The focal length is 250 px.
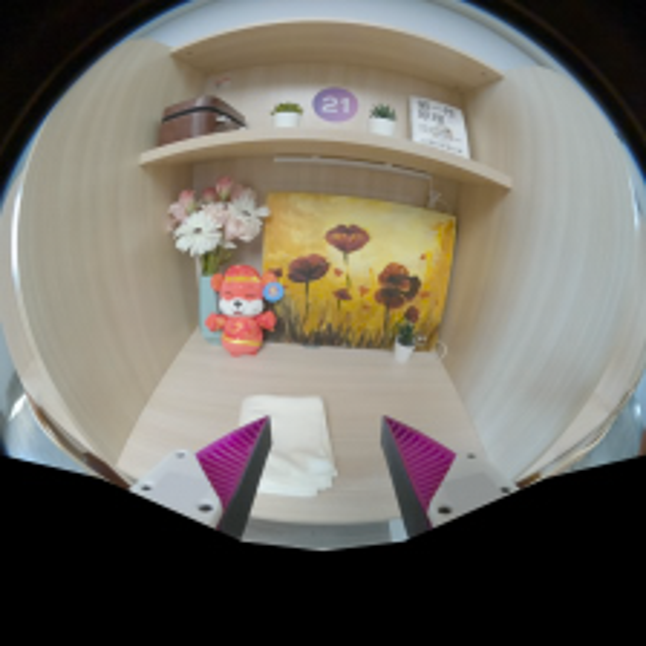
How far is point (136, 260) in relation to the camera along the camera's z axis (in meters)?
0.395

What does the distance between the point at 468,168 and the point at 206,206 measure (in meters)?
0.538

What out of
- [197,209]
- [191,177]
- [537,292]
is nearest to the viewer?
[537,292]

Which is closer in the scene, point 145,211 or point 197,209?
point 145,211

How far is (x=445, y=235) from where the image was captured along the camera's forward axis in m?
0.571

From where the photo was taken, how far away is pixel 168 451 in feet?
1.170

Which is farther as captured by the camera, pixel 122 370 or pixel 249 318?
pixel 249 318

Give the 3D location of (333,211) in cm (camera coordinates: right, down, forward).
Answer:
(2.3, -26.3, 56.4)

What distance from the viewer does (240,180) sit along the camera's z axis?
0.552 meters

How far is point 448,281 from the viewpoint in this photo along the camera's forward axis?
2.022ft

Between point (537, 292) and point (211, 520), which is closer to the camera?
point (211, 520)

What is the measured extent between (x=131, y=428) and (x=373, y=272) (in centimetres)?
67.4

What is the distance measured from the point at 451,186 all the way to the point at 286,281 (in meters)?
0.515

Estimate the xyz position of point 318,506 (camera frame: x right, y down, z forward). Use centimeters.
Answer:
(-0.8, 28.8, 31.7)

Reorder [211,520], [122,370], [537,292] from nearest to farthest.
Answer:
1. [211,520]
2. [537,292]
3. [122,370]

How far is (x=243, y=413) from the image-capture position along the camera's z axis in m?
0.454

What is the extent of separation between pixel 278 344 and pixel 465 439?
527mm

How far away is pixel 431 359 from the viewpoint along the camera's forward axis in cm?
67.1

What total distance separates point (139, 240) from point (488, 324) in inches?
29.49

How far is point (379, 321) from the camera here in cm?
66.0

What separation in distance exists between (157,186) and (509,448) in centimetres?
89.3

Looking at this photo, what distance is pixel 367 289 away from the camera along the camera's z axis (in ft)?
2.067

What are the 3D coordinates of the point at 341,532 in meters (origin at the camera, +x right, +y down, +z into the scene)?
(0.079, 0.912, 0.801)
